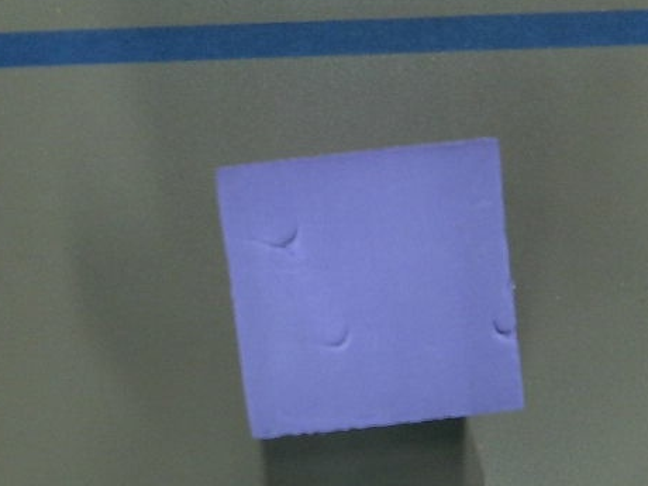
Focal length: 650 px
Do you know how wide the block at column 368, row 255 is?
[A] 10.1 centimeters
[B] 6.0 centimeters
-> [B] 6.0 centimeters
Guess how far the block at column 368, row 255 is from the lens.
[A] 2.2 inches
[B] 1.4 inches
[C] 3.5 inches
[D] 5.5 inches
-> [D] 5.5 inches
